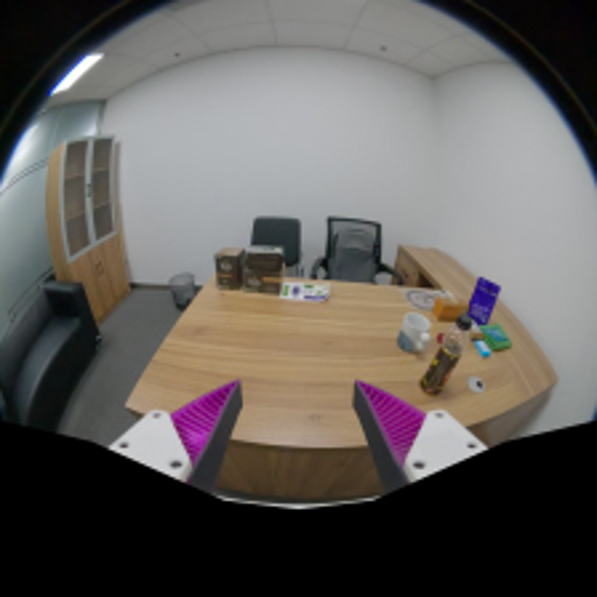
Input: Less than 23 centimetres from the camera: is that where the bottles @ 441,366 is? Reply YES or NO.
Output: NO.
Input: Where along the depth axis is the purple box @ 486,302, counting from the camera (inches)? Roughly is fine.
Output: Approximately 29 inches.
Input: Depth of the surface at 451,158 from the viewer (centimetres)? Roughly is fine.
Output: Approximately 136 centimetres.
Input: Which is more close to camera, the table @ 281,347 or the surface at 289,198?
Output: The table @ 281,347.
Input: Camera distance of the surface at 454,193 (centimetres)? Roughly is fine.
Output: Approximately 145 centimetres.
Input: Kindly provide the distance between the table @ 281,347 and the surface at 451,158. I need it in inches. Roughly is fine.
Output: Approximately 79 inches.
